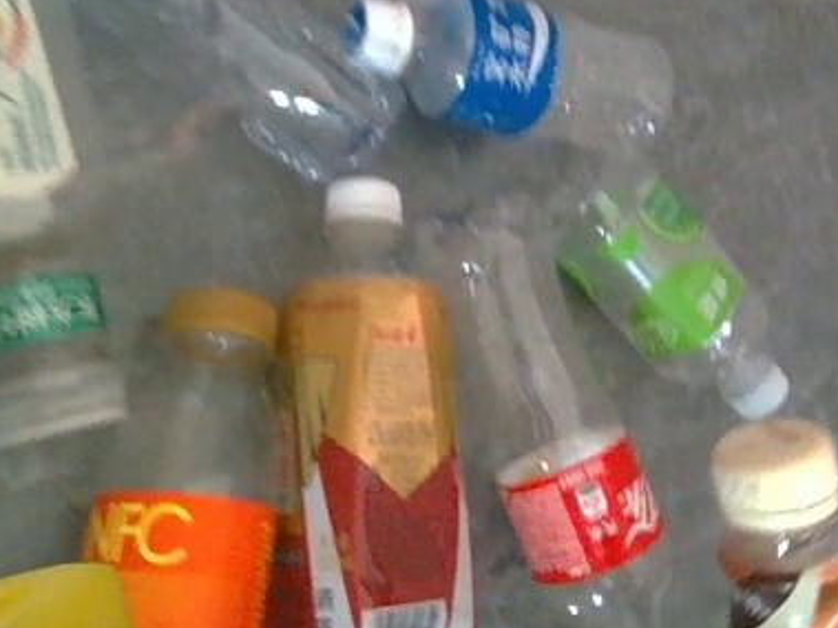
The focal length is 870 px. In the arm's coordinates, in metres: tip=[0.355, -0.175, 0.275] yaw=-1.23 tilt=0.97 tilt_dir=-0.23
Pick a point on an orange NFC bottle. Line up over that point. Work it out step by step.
Orange NFC bottle: pixel (182, 520)
Spot straight below the gripper: (78, 561)
Gap right in the picture ≈ 0.017 m
Gap up in the picture ≈ 0.012 m
Picture right, in the arm's axes = (cos(yaw), sin(yaw)) = (cos(-1.23), sin(-1.23)) = (0.334, -0.942)
Picture up, in the arm's axes = (-sin(yaw), cos(yaw)) = (0.942, 0.334)
Move = gap right · picture right + gap up · picture up = 0.017 · (0.334, -0.942) + 0.012 · (0.942, 0.334) = (0.017, -0.012) m
Goal = tip + move = (0.355, -0.175) + (0.017, -0.012) = (0.372, -0.187) m
Length of the move = √(0.017² + (-0.012)²) = 0.021 m
Lined up before the move (within 0.02 m)? 0.021 ≥ 0.02, so no
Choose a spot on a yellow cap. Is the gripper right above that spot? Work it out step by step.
Yellow cap: pixel (231, 310)
Spot straight below the gripper: (78, 561)
Gap right in the picture ≈ 0.031 m
Gap up in the picture ≈ 0.084 m
Picture right, in the arm's axes = (cos(yaw), sin(yaw)) = (cos(-1.23), sin(-1.23)) = (0.334, -0.942)
Picture up, in the arm's axes = (-sin(yaw), cos(yaw)) = (0.942, 0.334)
Move = gap right · picture right + gap up · picture up = 0.031 · (0.334, -0.942) + 0.084 · (0.942, 0.334) = (0.089, -0.001) m
Goal = tip + move = (0.355, -0.175) + (0.089, -0.001) = (0.444, -0.176) m
Length of the move = √(0.089² + (-0.001)²) = 0.089 m
Lined up (within 0.02 m)? 0.089 ≥ 0.02, so no
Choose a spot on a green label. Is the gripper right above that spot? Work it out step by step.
Green label: pixel (29, 310)
Spot straight below the gripper: (78, 561)
Gap right in the picture ≈ -0.032 m
Gap up in the picture ≈ 0.073 m
Picture right, in the arm's axes = (cos(yaw), sin(yaw)) = (cos(-1.23), sin(-1.23)) = (0.334, -0.942)
Picture up, in the arm's axes = (-sin(yaw), cos(yaw)) = (0.942, 0.334)
Move = gap right · picture right + gap up · picture up = -0.032 · (0.334, -0.942) + 0.073 · (0.942, 0.334) = (0.058, 0.055) m
Goal = tip + move = (0.355, -0.175) + (0.058, 0.055) = (0.413, -0.120) m
Length of the move = √(0.058² + 0.055²) = 0.080 m
Lined up (within 0.02 m)? 0.080 ≥ 0.02, so no
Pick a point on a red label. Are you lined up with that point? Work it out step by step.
Red label: pixel (584, 516)
Spot straight below the gripper: (78, 561)
Gap right in the picture ≈ 0.176 m
Gap up in the picture ≈ 0.016 m
Picture right, in the arm's axes = (cos(yaw), sin(yaw)) = (cos(-1.23), sin(-1.23)) = (0.334, -0.942)
Picture up, in the arm's axes = (-sin(yaw), cos(yaw)) = (0.942, 0.334)
Move = gap right · picture right + gap up · picture up = 0.176 · (0.334, -0.942) + 0.016 · (0.942, 0.334) = (0.074, -0.160) m
Goal = tip + move = (0.355, -0.175) + (0.074, -0.160) = (0.429, -0.335) m
Length of the move = √(0.074² + (-0.160)²) = 0.176 m
Lined up (within 0.02 m)? 0.176 ≥ 0.02, so no
